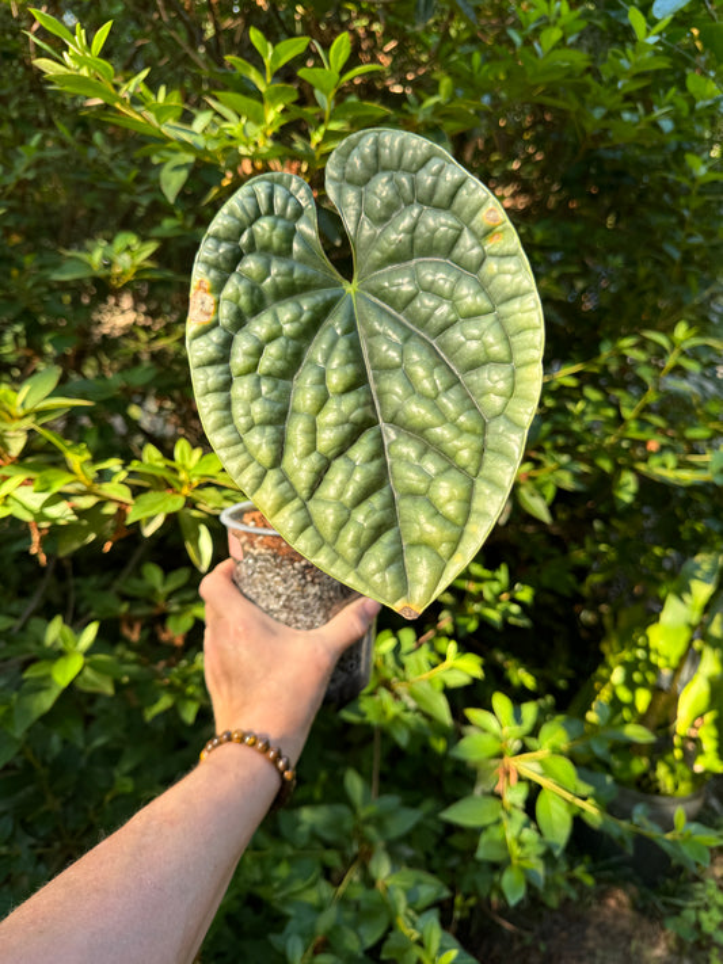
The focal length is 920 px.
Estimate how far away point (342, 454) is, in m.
0.48
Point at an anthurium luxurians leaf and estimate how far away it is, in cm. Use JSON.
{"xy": [370, 361], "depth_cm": 49.2}
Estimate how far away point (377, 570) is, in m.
0.46
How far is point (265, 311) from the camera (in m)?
0.48
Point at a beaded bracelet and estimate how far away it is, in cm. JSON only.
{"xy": [265, 751], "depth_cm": 61.4}
